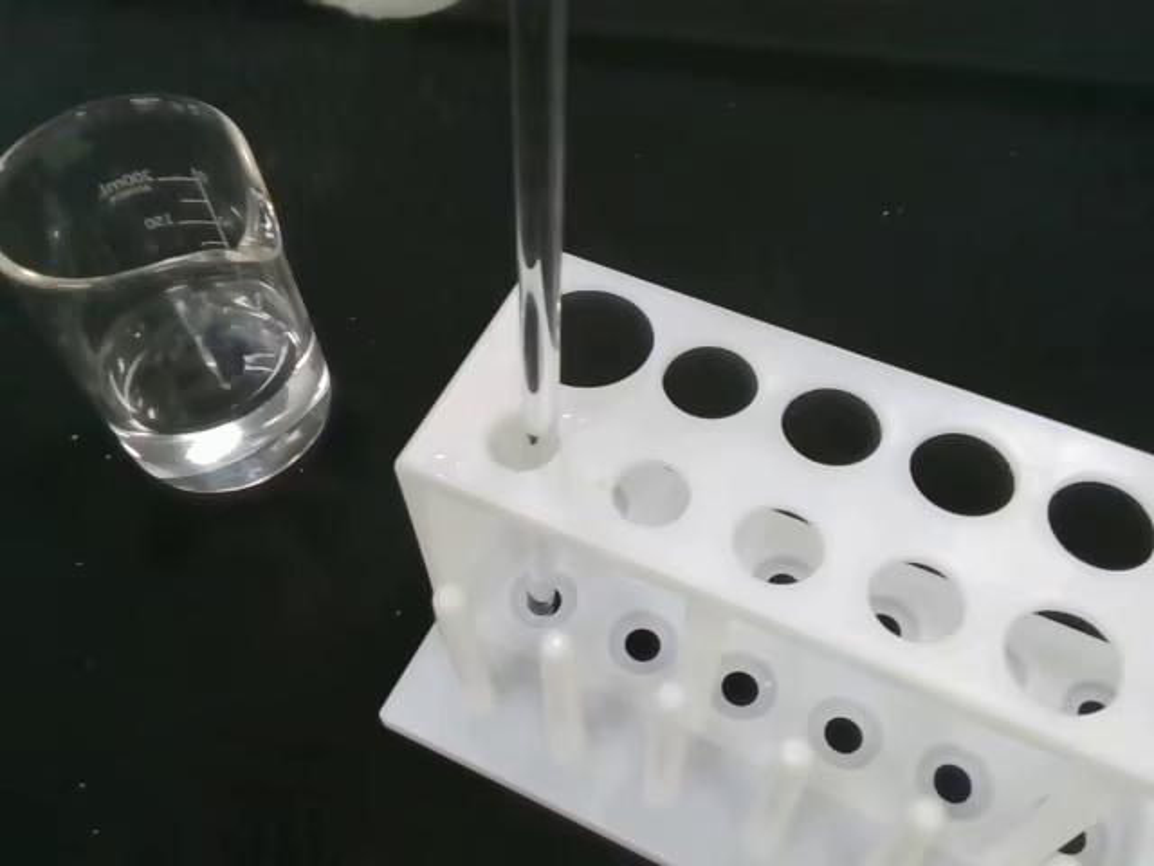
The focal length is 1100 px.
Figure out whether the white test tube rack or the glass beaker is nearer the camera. The white test tube rack
